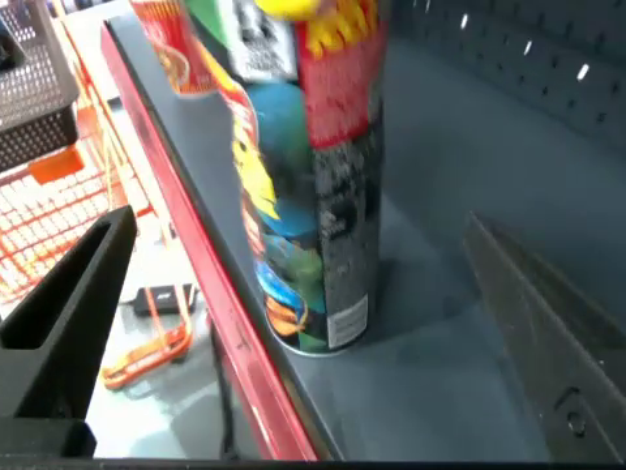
Operator: How much larger is the depth of the point at (510, 120) than that of the point at (106, 304)?
Robot: About 11.3 inches.
Operator: I'd like to know which is nearer the camera: the point at (334, 338) or the point at (157, 396).
Robot: The point at (334, 338) is in front.
Operator: Which of the two, the point at (16, 430) or the point at (322, 101), is further from the camera?
Robot: the point at (322, 101)
Operator: Estimate the distance between the camera and the point at (515, 435).
Robot: That's 9.0 inches.
